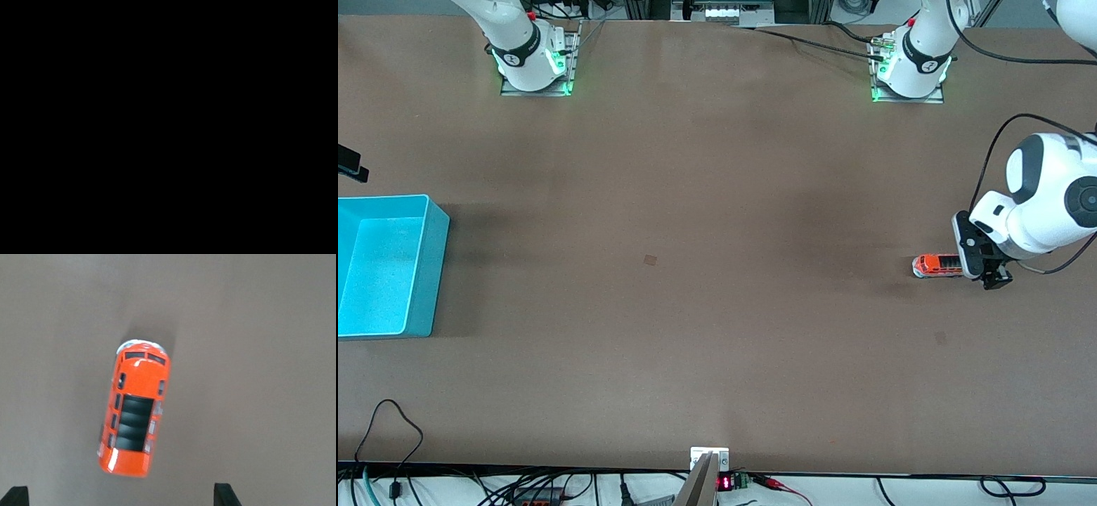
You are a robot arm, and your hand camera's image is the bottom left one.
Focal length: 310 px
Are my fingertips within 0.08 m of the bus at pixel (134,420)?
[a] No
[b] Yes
a
